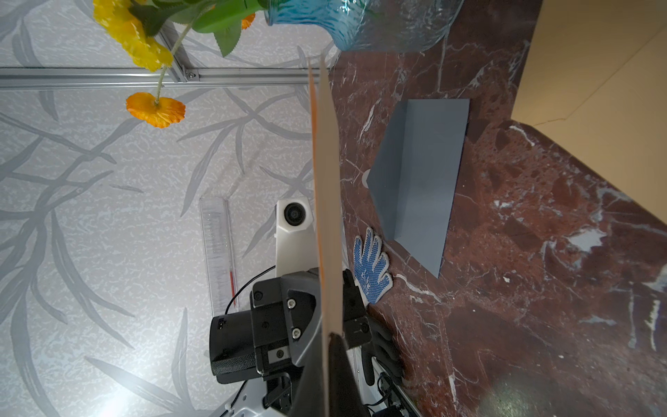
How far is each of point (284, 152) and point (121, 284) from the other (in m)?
0.539

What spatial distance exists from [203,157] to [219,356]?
0.547 meters

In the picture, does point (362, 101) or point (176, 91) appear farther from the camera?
point (176, 91)

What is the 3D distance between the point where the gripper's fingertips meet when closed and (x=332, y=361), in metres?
0.019

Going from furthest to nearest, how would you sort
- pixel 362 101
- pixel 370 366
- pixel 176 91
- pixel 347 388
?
pixel 176 91 > pixel 370 366 > pixel 362 101 > pixel 347 388

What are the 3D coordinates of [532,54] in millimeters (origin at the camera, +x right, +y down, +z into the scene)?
(146, -102, 166)

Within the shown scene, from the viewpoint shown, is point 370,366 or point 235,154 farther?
point 235,154

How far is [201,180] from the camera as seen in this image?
65.0 centimetres

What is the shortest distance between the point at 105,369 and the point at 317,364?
0.843 metres

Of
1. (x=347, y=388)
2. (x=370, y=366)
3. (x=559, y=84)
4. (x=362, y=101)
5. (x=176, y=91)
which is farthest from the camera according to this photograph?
(x=176, y=91)

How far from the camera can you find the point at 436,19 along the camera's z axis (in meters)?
0.252

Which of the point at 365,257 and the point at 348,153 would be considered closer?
the point at 365,257

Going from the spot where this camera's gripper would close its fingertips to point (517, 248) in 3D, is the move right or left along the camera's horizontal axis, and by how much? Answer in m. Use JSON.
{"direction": "right", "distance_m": 0.183}

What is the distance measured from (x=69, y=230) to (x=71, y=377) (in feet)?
1.125

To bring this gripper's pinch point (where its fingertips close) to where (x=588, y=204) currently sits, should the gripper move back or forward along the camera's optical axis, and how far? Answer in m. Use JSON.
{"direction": "forward", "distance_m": 0.076}

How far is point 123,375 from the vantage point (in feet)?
2.015

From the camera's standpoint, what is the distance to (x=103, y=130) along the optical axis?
0.587m

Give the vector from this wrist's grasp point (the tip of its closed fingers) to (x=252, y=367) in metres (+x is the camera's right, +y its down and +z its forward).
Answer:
(-0.075, 0.099, 0.144)

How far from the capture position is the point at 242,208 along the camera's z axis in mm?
681

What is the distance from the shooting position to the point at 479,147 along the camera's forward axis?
247 millimetres

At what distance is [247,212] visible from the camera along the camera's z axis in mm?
685

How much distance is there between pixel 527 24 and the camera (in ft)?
0.630

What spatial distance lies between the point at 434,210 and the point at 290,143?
50.1 centimetres

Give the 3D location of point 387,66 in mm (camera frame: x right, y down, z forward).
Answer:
(101, -220, 387)

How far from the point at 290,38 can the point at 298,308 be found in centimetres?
58.2

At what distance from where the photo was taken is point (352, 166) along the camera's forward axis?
0.582 metres

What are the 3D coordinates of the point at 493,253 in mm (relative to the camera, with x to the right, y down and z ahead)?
(178, 43, 249)
